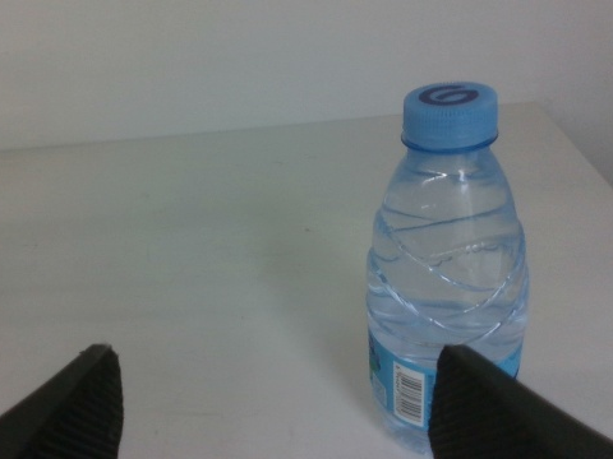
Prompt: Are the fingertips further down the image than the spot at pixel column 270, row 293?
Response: yes

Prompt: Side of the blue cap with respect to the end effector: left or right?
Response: right

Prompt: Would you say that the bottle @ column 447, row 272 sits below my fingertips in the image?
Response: no

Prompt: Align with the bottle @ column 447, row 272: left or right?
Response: right

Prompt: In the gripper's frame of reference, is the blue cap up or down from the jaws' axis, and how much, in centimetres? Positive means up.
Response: 4.2

